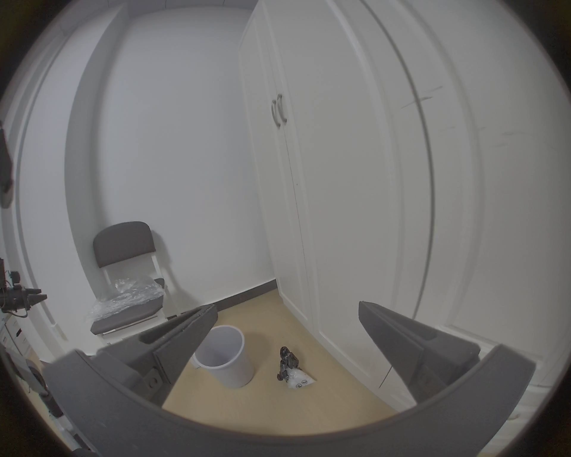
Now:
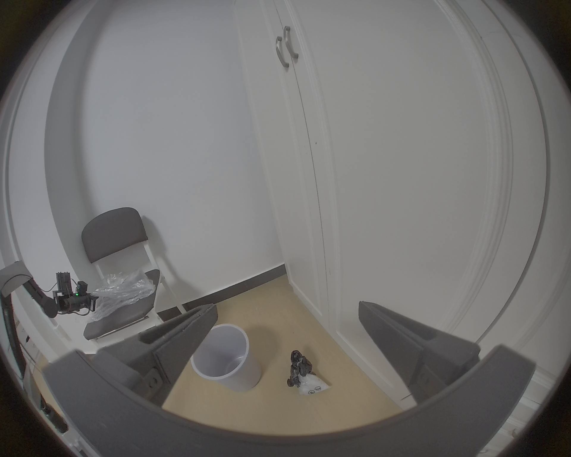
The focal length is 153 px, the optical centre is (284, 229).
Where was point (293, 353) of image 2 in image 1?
[282, 348]
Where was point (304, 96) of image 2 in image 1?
[290, 150]
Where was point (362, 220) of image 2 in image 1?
[325, 237]
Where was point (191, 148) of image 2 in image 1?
[198, 174]
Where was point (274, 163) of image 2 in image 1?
[268, 194]
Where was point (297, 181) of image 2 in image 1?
[285, 209]
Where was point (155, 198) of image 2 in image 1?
[165, 216]
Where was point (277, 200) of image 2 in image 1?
[270, 223]
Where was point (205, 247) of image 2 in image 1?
[205, 261]
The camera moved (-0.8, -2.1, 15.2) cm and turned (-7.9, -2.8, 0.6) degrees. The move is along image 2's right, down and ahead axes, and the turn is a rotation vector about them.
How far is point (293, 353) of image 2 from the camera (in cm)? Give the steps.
Match in image 1: (282, 348)
Lens distortion: too large to triangulate
Depth by eye ≈ 46.0 cm
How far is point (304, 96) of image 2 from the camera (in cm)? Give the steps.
Match in image 1: (290, 150)
Lens distortion: too large to triangulate
Depth by eye ≈ 27.3 cm
